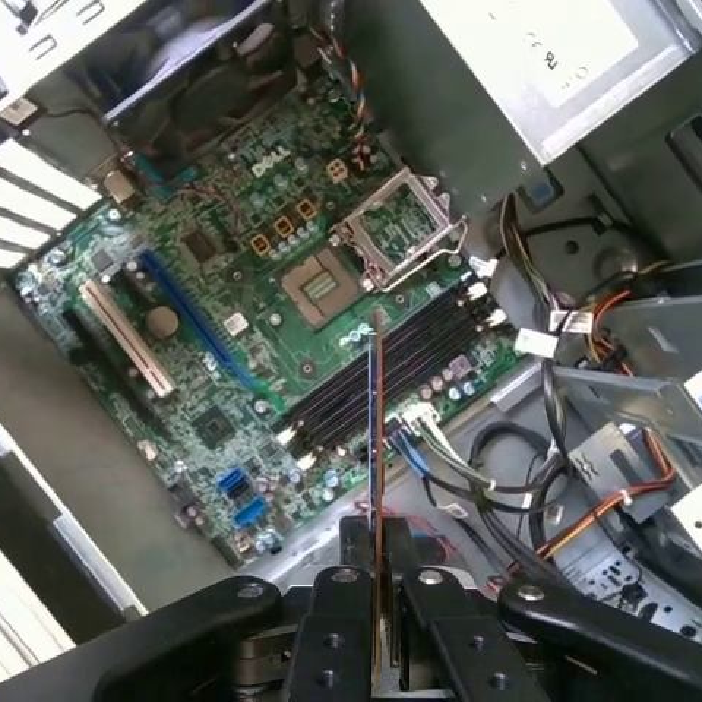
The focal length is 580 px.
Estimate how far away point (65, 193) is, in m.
0.33
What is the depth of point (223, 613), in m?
0.10
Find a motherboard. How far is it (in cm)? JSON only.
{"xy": [211, 300], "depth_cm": 37.2}
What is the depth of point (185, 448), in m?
0.38
